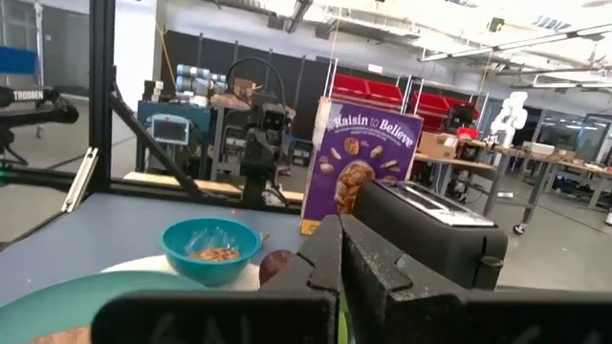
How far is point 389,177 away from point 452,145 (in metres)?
3.04

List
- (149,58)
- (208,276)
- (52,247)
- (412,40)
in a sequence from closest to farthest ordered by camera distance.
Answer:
1. (208,276)
2. (52,247)
3. (149,58)
4. (412,40)

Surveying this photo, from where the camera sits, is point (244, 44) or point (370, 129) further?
point (244, 44)

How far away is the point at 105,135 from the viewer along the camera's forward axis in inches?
27.00

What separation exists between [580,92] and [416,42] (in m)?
2.56

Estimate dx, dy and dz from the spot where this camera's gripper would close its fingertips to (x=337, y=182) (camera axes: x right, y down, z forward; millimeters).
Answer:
(53, 2, 551)

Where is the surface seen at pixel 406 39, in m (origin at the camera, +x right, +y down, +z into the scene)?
(1.549, -2.084, 4.772)

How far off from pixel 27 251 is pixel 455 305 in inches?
24.34

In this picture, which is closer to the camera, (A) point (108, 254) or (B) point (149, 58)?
(A) point (108, 254)

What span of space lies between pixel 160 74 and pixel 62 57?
3.631 ft

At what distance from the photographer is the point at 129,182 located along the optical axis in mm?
758

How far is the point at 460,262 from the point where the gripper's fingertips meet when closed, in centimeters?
34.3

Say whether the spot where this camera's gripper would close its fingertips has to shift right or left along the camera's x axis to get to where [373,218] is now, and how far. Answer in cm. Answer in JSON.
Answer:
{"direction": "right", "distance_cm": 9.9}

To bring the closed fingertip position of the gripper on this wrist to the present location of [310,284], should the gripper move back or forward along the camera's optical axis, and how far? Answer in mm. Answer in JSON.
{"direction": "back", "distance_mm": 50}

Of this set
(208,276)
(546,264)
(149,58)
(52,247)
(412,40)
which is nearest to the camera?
(208,276)

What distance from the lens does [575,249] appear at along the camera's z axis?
121.29 inches

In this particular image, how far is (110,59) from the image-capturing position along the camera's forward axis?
2.119 ft

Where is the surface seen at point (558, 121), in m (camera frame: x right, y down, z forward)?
(3.836, -0.790, 4.652)

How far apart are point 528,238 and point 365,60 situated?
3290mm

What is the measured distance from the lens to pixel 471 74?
4929 millimetres

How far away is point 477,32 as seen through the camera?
4448 millimetres

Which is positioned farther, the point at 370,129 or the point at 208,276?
the point at 370,129

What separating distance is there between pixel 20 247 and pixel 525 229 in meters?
4.18

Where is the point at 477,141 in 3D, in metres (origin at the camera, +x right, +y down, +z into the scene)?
(1.982, -0.369, 3.567)

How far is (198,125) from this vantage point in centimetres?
270.7

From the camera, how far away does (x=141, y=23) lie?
4297 mm

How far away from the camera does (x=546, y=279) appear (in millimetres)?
2381
